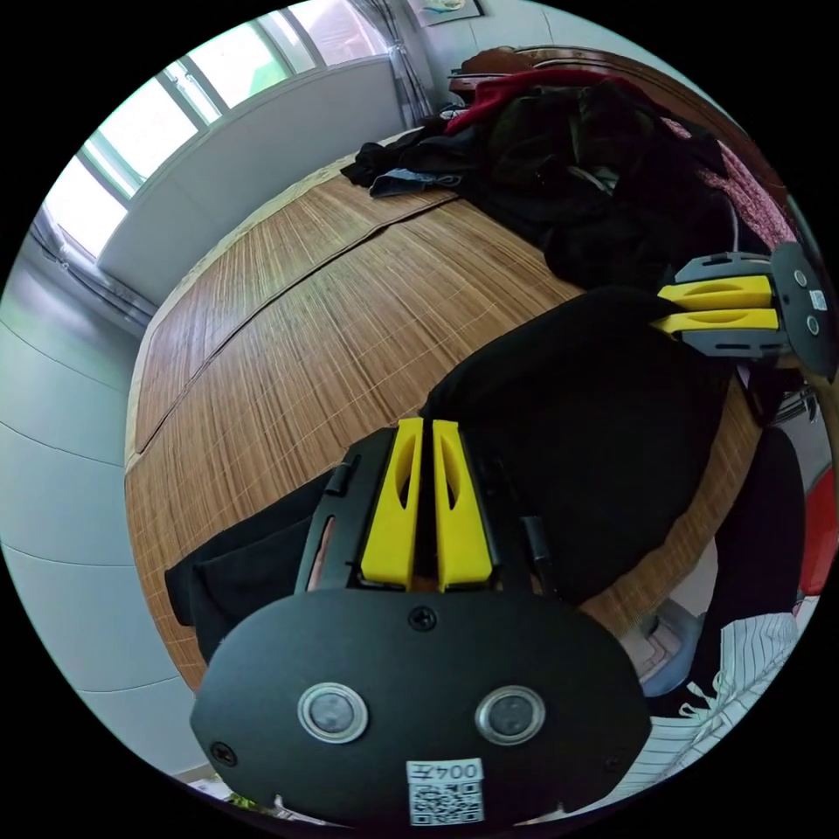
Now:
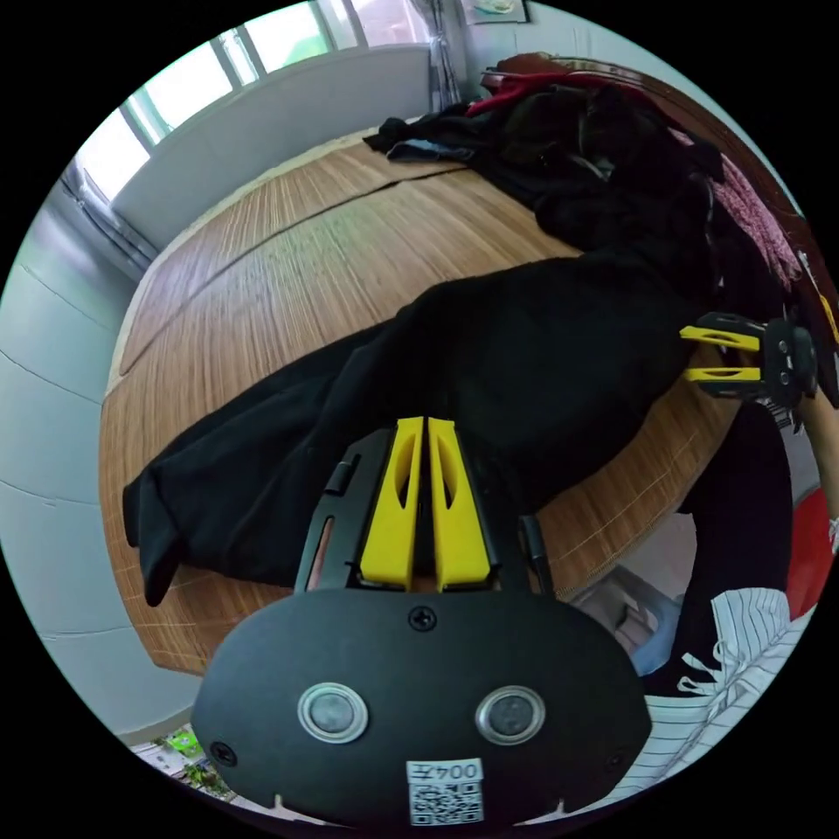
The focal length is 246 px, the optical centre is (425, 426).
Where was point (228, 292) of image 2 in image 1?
[230, 377]
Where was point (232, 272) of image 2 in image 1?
[231, 350]
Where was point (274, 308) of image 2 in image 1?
[281, 402]
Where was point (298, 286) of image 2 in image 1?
[300, 374]
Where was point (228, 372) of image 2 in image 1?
[249, 474]
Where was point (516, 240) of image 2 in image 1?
[523, 292]
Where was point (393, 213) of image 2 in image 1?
[386, 270]
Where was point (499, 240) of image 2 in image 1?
[505, 295]
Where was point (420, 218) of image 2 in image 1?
[416, 275]
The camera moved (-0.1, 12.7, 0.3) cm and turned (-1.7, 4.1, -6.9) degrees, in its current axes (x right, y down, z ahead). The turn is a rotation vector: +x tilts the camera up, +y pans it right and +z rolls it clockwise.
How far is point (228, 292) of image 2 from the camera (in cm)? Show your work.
Same point in image 1: (230, 377)
Lens distortion: too large to triangulate
Depth: about 41.1 cm
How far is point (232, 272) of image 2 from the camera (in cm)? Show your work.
Same point in image 1: (231, 350)
Lens distortion: too large to triangulate
Depth: about 43.1 cm
